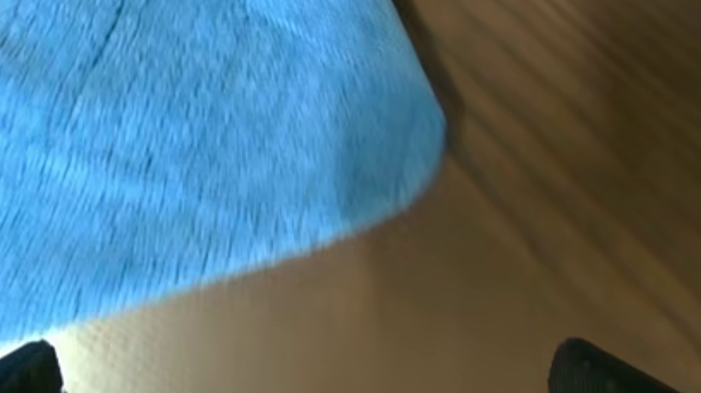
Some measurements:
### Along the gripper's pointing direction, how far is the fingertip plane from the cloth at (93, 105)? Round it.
13 centimetres

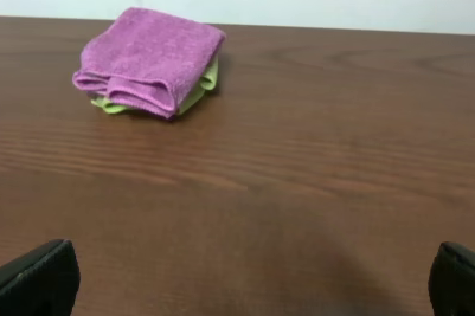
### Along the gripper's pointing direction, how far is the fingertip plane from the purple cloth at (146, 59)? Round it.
32 centimetres

